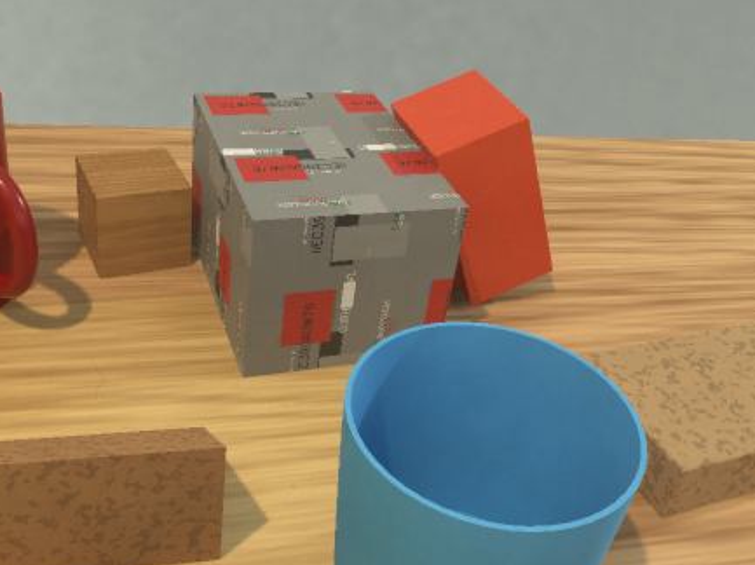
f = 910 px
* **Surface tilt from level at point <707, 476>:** 90°
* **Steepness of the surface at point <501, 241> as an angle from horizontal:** 90°
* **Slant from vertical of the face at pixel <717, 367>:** 90°
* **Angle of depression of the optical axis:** 33°
